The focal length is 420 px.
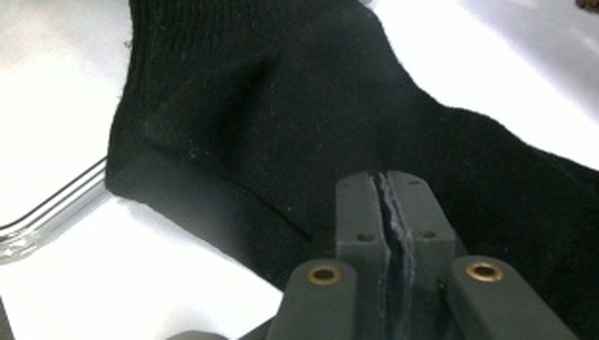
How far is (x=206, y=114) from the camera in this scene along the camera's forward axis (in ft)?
0.444

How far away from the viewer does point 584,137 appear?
12.5 centimetres

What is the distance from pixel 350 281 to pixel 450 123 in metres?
0.076

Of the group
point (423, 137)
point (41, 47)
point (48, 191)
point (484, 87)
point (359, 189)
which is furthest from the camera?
point (41, 47)

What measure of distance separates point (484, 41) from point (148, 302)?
147 millimetres

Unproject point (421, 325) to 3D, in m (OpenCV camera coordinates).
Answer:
(0.021, 0.027, 0.070)

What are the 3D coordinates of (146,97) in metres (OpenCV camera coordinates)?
(-0.054, -0.026, 0.157)

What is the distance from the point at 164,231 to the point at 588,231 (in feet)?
0.411

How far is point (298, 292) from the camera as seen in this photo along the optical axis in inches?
2.39

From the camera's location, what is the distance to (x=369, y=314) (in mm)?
70

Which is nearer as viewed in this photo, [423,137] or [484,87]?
[423,137]

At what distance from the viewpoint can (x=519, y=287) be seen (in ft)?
0.187

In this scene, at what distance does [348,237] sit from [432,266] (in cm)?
1.5

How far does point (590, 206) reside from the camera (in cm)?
9.6

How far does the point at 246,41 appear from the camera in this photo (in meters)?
0.161

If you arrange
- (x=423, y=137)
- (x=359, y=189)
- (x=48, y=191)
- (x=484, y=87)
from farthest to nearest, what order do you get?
(x=48, y=191)
(x=484, y=87)
(x=423, y=137)
(x=359, y=189)

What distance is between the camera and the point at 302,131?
0.423ft

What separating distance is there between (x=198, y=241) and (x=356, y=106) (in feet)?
0.217

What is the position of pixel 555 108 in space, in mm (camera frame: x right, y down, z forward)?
(85, -21, 132)

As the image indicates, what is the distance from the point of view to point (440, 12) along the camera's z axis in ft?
0.524

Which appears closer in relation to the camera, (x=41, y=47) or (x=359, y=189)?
(x=359, y=189)

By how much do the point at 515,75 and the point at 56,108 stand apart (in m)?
0.178

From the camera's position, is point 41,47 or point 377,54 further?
point 41,47
